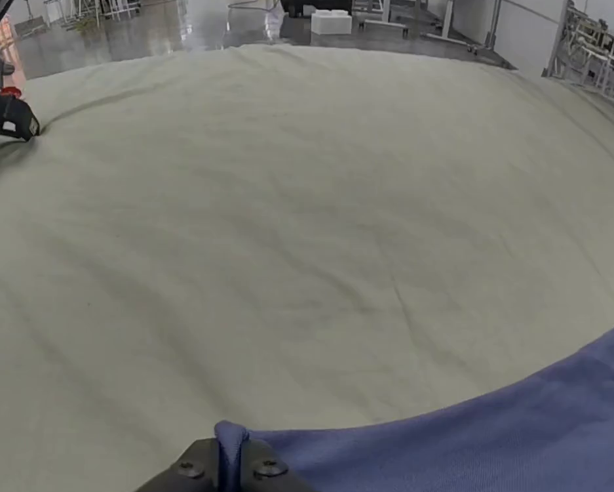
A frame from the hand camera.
Give an estimate of the distance between point [436, 217] and point [360, 44]. In mm, please.

2818

So how far away from us is point [390, 275] in this picture? In mm, please.

245

Estimate how far from the lens point [436, 217] is. In mm, please.

296

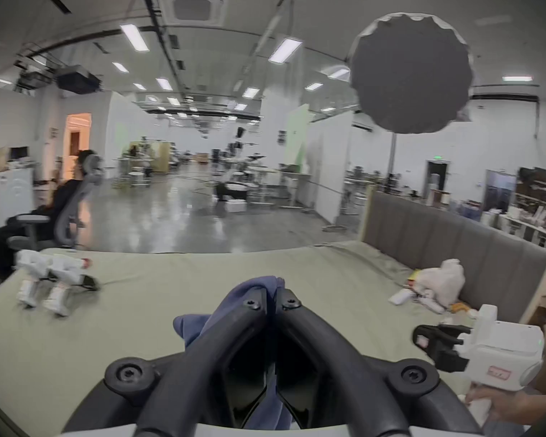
Give an estimate of the distance between point [265, 49] and point [205, 64]. In mm, please.

2172

So how far away from us is point [358, 43] in this picture? In mm, please.

762

Estimate how far from the lens point [183, 169] is. In mm, please.

6457

